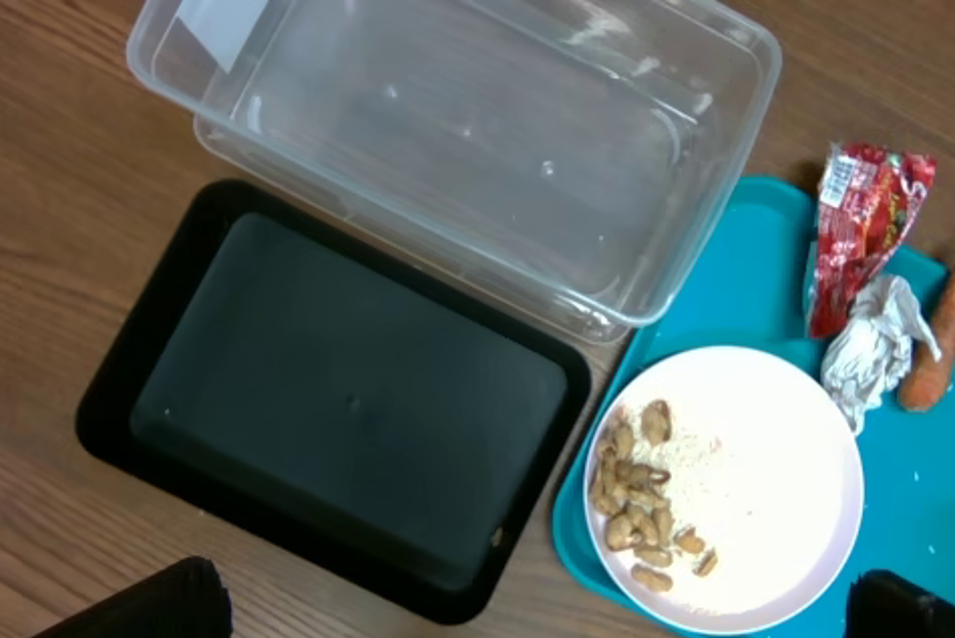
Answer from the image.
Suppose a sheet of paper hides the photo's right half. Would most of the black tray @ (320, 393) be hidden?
no
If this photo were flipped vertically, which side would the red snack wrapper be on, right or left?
right
